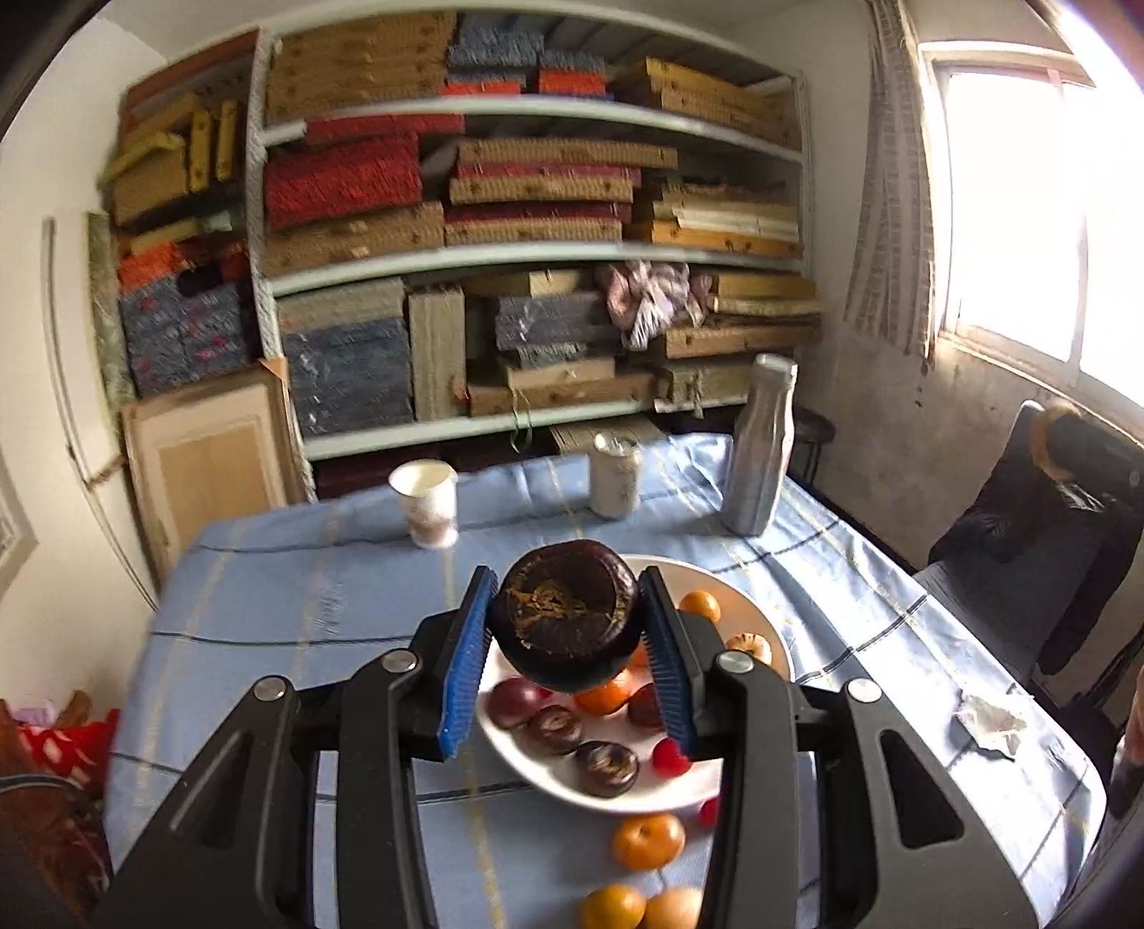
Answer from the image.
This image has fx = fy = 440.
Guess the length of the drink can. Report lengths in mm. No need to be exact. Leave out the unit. 102
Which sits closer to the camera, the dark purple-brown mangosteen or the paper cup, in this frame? dark purple-brown mangosteen
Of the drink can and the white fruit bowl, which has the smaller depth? white fruit bowl
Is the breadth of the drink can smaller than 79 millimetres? Yes
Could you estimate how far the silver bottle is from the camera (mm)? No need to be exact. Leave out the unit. 464
